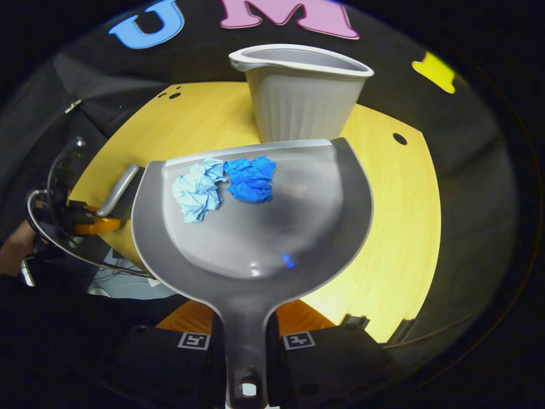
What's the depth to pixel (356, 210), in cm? 13.6cm
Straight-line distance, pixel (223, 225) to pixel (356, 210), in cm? 11.4cm
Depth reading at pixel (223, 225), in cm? 15.6cm
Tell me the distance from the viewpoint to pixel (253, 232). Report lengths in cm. 15.4cm
